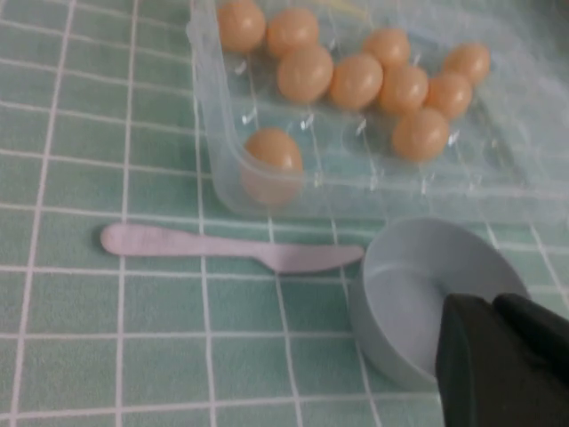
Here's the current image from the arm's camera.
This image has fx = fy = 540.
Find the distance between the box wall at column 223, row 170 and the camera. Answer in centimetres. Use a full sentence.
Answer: Relative to the camera, the box wall at column 223, row 170 sits at a depth of 32.8 cm.
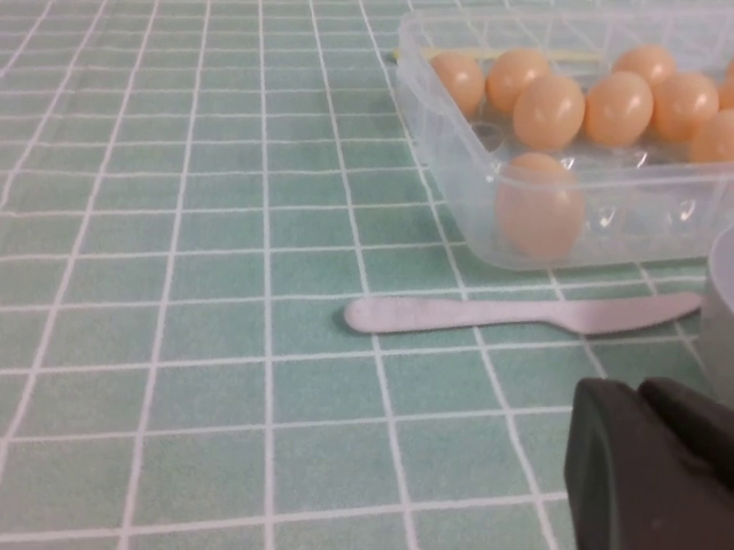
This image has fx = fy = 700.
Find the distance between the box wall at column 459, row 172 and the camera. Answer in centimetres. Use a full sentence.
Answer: Relative to the camera, the box wall at column 459, row 172 sits at a depth of 34.7 cm.
